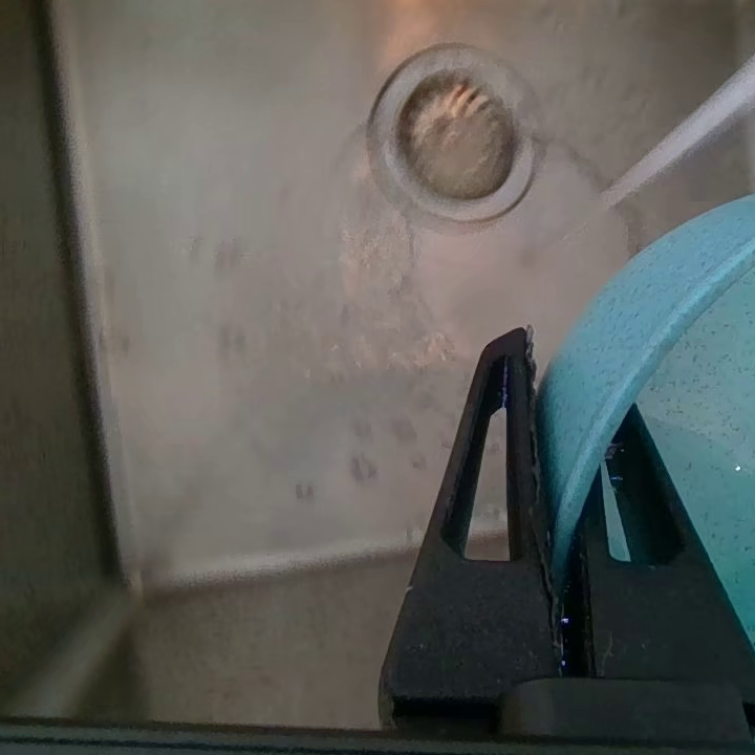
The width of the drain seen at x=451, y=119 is 0.110 metres.
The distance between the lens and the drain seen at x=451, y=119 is 0.446 metres.
